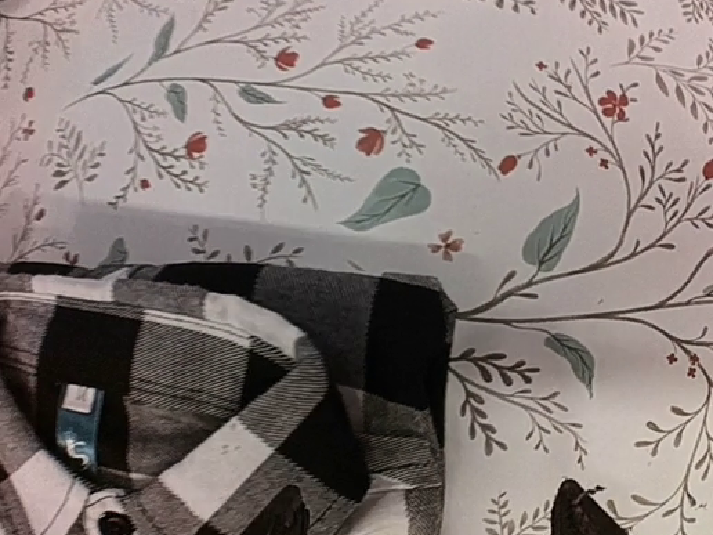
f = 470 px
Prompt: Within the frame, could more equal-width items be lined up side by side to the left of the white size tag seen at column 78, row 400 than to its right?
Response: no

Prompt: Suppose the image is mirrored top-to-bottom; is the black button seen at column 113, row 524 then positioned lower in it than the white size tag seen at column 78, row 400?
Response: no

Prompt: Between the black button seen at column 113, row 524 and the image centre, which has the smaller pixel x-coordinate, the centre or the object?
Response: the object

